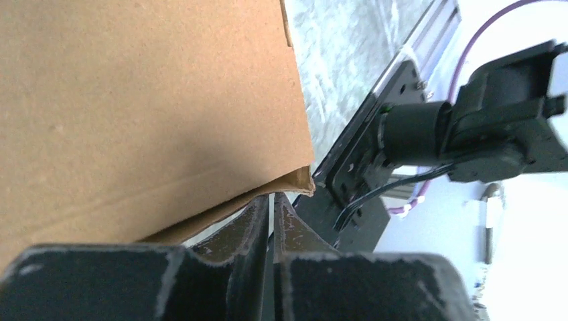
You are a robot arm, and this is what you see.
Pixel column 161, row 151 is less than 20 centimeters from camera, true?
Yes.

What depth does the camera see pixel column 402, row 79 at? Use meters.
Pixel column 402, row 79 lies at roughly 0.324 meters from the camera.

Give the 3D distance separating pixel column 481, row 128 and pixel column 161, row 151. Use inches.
In the real scene, pixel column 481, row 128 and pixel column 161, row 151 are separated by 8.0 inches, point to point.

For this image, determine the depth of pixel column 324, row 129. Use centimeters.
In camera coordinates, pixel column 324, row 129 has a depth of 25.5 centimeters.

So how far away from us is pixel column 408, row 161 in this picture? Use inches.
The range from the camera to pixel column 408, row 161 is 10.7 inches.

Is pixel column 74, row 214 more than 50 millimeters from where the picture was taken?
Yes.

